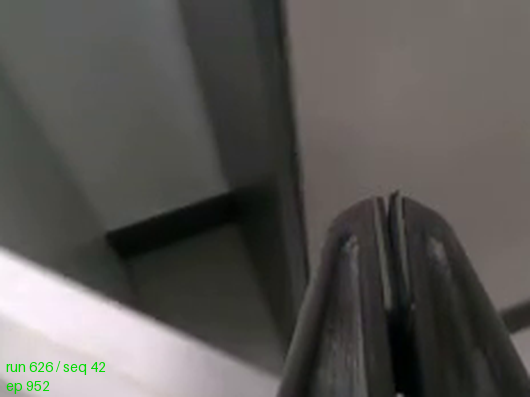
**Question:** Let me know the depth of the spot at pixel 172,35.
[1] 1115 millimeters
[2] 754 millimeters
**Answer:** [2] 754 millimeters

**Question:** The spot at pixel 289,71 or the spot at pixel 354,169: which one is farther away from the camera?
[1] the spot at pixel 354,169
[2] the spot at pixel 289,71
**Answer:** [1] the spot at pixel 354,169

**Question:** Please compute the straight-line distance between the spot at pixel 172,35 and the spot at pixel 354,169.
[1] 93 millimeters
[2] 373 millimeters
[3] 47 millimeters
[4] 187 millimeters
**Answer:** [2] 373 millimeters

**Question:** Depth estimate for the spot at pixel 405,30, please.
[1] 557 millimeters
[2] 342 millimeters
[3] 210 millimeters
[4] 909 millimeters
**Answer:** [2] 342 millimeters

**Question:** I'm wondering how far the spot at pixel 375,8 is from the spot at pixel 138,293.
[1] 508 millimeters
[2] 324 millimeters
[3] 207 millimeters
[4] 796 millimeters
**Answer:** [4] 796 millimeters

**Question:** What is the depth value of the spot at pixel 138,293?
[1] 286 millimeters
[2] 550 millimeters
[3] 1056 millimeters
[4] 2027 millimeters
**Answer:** [3] 1056 millimeters

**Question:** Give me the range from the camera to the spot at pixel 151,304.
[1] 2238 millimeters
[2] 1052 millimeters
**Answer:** [2] 1052 millimeters

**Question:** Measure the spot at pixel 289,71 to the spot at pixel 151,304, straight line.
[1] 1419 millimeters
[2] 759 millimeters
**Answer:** [2] 759 millimeters

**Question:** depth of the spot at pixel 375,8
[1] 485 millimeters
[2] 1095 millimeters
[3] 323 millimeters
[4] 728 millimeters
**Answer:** [3] 323 millimeters

